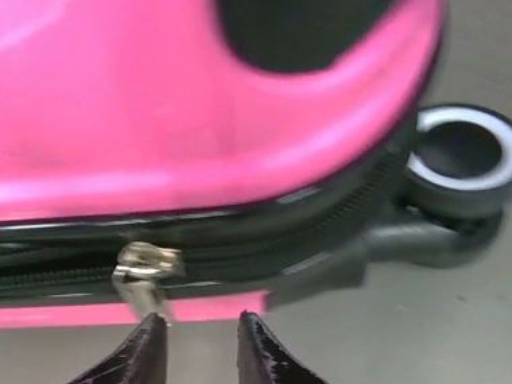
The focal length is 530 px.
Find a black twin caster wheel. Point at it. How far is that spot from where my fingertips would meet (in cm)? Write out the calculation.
Where the fingertips would meet: pixel (202, 324), depth ≈ 14.9 cm
Black twin caster wheel: pixel (468, 166), depth ≈ 20.2 cm
Forward = object depth - fingertip depth = 20.2 - 14.9 = 5.3 cm
Right of the fingertips ≈ 10.1 cm
Down from the fingertips ≈ -5.3 cm
Straight-line distance = √(forward² + right² + down²) = √(5.3² + 10.1² + (-5.3)²) = 12.6 cm
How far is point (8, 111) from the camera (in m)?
0.099
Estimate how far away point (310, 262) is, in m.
0.141
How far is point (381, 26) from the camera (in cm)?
9.2
